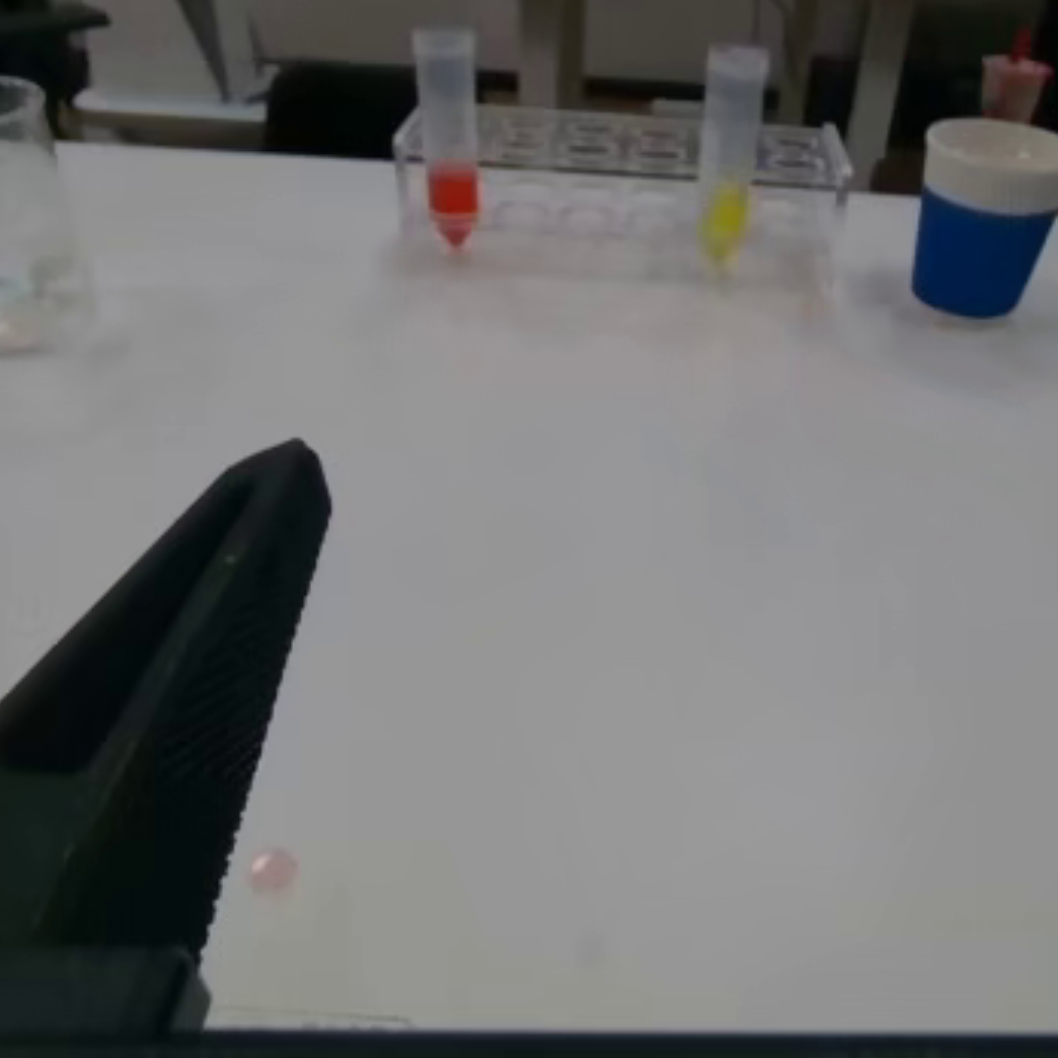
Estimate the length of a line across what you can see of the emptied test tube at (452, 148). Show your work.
True size ≈ 11.5 cm
Endpoints: (442, 27), (460, 245)
Size in the image = √((460 - 442)² + (245 - 27)²) = 219 px
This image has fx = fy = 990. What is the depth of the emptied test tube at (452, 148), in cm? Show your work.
Distance = focal length × true size / size in the image = 990 × 11.5 / 219 = 52.0 cm
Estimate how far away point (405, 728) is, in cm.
30.9
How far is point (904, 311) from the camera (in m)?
0.546
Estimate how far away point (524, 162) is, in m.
0.526
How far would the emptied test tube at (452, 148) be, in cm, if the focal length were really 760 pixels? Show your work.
Distance = focal length × true size / size in the image = 760 × 11.5 / 219 = 39.9 cm
